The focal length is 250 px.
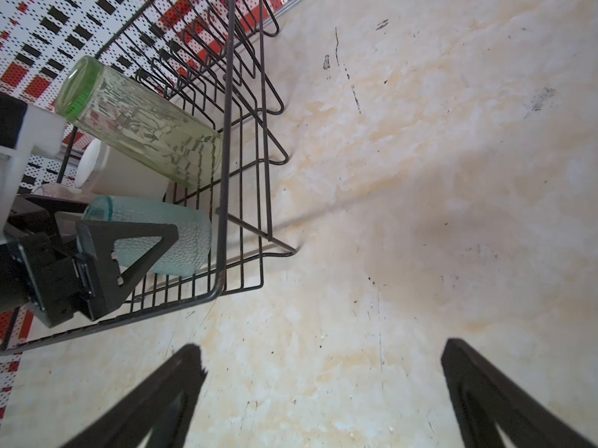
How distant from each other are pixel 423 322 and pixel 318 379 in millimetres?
101

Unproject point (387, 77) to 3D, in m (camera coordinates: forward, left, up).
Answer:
(0.261, -0.096, 0.149)

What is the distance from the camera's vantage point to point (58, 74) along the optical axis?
573mm

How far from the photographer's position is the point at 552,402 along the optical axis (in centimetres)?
13.6

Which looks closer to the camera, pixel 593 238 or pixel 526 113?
pixel 593 238

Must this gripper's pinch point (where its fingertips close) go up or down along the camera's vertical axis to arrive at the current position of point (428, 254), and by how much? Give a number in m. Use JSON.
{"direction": "up", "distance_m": 0.026}

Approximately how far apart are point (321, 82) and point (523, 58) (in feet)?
0.668

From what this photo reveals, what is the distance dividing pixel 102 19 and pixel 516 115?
0.662m

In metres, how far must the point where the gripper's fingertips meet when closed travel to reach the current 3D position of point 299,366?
0.155

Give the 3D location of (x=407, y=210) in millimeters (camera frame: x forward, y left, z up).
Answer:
(213, -96, 11)

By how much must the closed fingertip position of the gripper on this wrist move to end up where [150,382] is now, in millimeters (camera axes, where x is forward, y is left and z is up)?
(-19, 50, 7)

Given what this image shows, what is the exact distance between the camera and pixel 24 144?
0.188 metres

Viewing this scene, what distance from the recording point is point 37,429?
1.502 feet

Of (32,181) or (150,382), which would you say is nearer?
(150,382)

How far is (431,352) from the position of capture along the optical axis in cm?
17.7

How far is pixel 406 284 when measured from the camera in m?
0.198

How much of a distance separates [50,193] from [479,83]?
1.408ft

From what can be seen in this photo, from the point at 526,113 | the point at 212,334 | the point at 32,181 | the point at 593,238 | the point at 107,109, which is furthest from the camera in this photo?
the point at 32,181

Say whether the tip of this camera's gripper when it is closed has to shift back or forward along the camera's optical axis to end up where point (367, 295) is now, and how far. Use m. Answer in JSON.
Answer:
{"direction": "forward", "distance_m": 0.119}

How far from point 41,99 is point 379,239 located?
0.818 meters

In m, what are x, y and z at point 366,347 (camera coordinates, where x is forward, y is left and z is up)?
(0.203, -0.057, -0.094)

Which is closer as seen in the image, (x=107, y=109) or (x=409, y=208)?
(x=409, y=208)

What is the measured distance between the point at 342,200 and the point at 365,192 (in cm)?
2.5

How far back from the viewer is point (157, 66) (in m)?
0.567

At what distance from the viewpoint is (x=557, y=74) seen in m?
0.174

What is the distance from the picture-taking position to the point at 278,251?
281 mm

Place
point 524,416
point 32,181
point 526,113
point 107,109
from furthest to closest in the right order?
1. point 32,181
2. point 107,109
3. point 526,113
4. point 524,416
